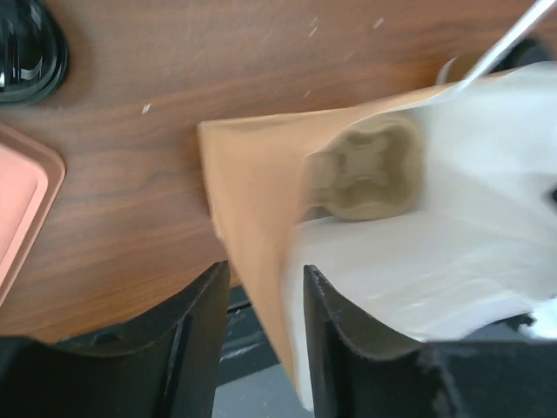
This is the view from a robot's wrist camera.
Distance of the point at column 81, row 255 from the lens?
0.354 m.
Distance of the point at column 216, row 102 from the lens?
0.354 m.
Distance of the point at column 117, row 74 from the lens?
0.313 m.
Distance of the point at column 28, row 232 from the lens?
0.299 m.
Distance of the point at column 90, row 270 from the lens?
0.362 m.
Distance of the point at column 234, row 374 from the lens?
0.474 m.
